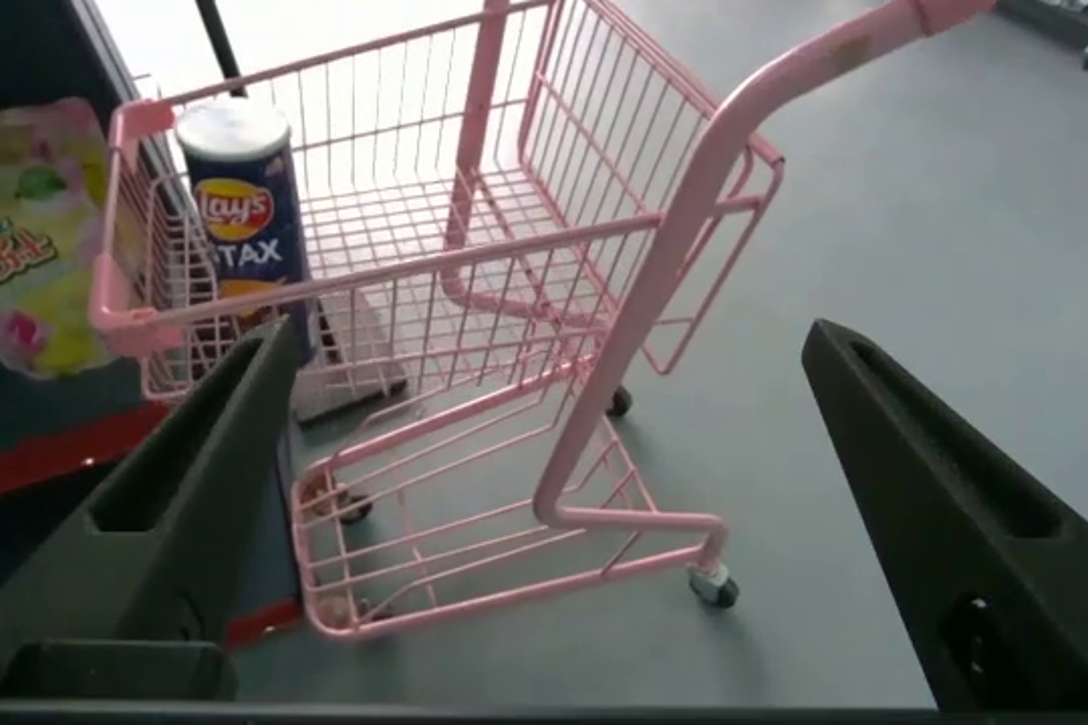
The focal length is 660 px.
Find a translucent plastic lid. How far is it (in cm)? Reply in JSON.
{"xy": [232, 129], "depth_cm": 39.5}
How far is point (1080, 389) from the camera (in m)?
1.32
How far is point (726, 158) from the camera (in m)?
0.38
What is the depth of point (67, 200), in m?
0.58
